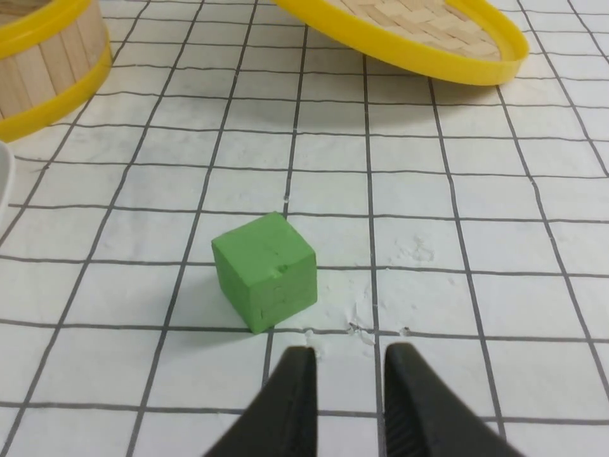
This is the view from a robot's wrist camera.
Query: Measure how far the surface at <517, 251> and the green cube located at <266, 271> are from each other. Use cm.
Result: Approx. 14.1 cm.
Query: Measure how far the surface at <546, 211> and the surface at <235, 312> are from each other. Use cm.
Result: Approx. 18.4 cm.
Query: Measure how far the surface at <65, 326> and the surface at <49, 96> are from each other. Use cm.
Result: Approx. 18.2 cm.
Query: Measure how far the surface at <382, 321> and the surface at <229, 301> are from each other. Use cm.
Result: Approx. 7.4 cm.
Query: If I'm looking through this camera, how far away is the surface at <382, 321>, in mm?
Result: Approx. 268 mm.
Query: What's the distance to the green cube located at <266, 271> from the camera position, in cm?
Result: Approx. 24.3 cm.
